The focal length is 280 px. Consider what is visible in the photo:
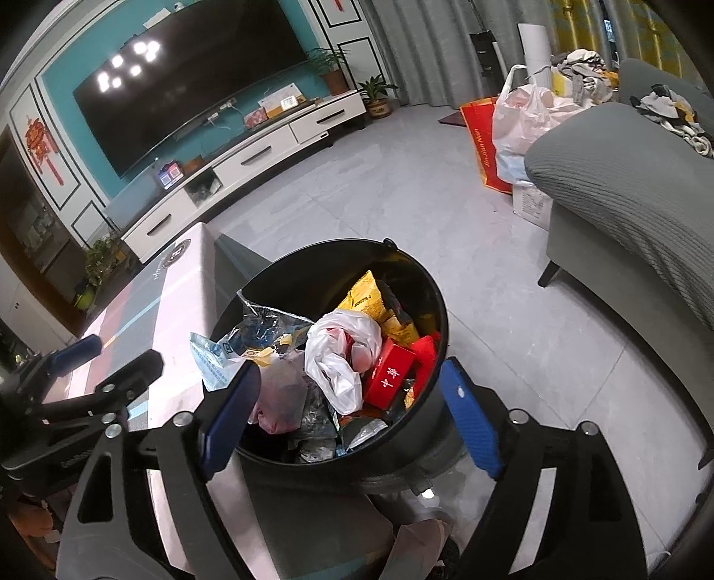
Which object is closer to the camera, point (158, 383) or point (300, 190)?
point (158, 383)

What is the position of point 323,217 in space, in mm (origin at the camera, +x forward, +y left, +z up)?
(1161, 133, 314)

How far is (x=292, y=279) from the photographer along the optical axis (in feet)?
0.973

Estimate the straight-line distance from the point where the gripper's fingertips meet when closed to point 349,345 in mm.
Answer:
95

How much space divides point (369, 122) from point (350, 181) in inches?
41.27

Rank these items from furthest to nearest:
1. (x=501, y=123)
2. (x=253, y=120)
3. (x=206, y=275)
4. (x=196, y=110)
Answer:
(x=253, y=120)
(x=196, y=110)
(x=501, y=123)
(x=206, y=275)

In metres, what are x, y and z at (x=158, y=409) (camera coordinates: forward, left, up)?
(0.223, 0.213, -0.132)

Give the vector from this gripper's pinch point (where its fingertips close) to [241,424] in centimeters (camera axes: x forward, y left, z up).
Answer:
(-3.9, 4.4, -1.5)

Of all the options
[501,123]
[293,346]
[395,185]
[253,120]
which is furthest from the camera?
[253,120]

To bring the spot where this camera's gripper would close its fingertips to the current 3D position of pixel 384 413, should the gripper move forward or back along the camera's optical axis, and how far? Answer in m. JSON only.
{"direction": "forward", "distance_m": 0.079}

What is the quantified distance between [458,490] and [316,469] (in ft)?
1.379

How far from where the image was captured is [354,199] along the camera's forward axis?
3.841 feet

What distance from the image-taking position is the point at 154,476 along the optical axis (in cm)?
16.7

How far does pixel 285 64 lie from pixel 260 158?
79.9 cm

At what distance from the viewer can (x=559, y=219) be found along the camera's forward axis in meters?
0.418

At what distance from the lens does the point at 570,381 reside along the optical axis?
1.366 feet

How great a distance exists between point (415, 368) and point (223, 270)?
1.224 ft

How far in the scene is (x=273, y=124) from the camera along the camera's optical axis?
1.537m

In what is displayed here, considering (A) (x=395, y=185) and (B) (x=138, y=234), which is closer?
(A) (x=395, y=185)

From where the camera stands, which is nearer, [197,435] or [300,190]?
[197,435]

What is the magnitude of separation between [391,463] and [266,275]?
0.234 metres

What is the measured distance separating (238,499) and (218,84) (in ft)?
7.115

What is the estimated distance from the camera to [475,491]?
36.7cm

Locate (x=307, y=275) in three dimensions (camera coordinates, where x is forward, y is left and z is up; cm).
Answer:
(29.9, 5.1, 1.5)

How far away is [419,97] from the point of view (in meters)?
1.915

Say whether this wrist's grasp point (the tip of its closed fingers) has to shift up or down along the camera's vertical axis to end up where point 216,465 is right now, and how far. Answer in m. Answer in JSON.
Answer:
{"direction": "down", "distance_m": 0.019}

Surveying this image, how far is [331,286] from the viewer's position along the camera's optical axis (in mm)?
309
